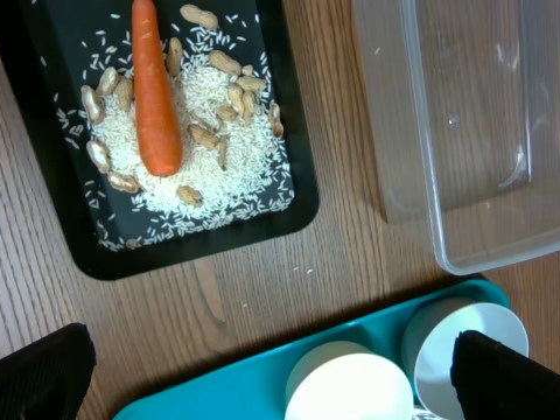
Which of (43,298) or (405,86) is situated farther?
(43,298)

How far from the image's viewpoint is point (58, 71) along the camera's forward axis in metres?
0.272

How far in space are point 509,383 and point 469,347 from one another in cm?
1.5

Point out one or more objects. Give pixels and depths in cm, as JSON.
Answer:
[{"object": "black tray", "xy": [111, 251], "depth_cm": 30.3}, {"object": "carrot", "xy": [154, 92], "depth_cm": 26.6}]

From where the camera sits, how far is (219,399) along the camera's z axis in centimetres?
35.0

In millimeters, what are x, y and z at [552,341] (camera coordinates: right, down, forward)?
(309, 149, 430)

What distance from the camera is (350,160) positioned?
337mm

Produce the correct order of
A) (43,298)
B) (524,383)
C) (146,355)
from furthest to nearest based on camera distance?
(146,355) > (43,298) > (524,383)

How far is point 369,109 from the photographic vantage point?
13.00 inches

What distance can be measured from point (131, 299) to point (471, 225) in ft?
1.042

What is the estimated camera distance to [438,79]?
34.0 cm

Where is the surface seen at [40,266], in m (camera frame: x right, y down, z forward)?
(-0.191, 0.045, 0.297)

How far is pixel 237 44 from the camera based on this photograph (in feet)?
0.963

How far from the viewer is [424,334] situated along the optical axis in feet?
1.112

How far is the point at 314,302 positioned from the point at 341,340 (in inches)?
1.78

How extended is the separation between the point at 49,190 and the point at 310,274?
22.1cm

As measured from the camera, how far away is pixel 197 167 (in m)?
0.300

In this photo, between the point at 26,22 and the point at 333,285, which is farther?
the point at 333,285
